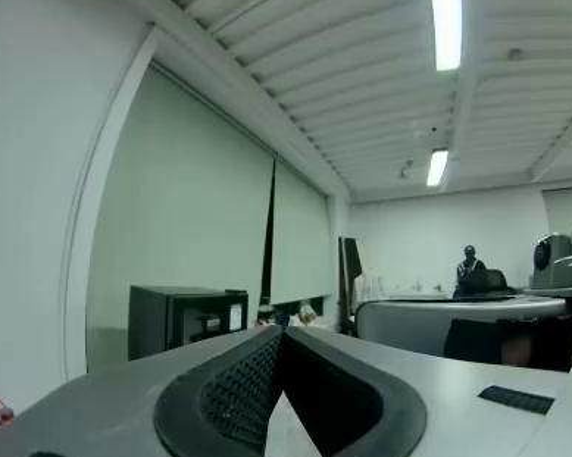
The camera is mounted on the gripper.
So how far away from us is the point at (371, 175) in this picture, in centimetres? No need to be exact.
418 centimetres

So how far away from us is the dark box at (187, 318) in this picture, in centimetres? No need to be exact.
77 centimetres

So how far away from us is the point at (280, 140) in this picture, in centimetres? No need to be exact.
269 centimetres

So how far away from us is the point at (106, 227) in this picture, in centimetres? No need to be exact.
112 centimetres

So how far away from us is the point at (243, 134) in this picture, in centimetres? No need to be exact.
239 centimetres

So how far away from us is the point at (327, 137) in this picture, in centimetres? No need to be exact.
306 centimetres

